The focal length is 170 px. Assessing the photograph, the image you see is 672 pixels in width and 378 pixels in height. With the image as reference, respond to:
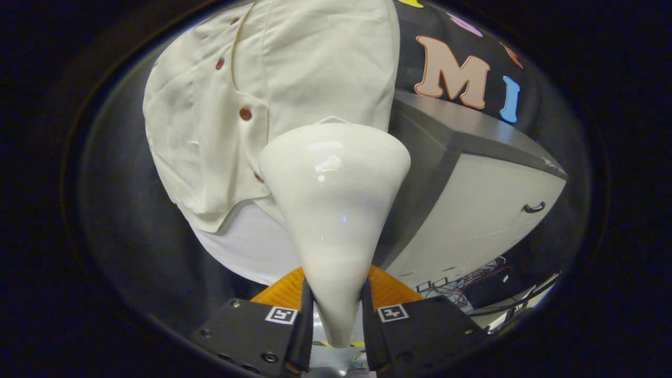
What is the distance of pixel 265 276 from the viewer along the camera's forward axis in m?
0.215

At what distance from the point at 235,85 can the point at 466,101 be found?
626 mm

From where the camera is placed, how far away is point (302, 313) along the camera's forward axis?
0.208ft

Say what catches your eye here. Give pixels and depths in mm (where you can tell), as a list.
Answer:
- shirt [273, 94]: 101 mm
- grey-topped cabinet [483, 210]
- steamer [334, 205]

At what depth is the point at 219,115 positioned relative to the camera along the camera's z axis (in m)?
0.102

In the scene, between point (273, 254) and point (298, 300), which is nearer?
point (298, 300)

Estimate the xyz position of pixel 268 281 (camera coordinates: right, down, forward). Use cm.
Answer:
(-11.7, 16.1, 21.8)

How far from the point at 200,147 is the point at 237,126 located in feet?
0.156

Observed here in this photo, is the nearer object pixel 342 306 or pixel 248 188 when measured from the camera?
pixel 342 306

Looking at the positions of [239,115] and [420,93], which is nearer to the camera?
[239,115]

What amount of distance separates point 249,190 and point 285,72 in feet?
0.416

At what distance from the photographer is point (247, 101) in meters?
0.103

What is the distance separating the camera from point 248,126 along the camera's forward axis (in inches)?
4.55

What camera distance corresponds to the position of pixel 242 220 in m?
0.170

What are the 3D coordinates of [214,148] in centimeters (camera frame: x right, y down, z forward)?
(-11.8, -4.9, 11.9)

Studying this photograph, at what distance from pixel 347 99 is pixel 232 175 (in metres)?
0.135

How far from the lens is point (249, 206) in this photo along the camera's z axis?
0.531ft

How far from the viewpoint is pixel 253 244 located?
187mm
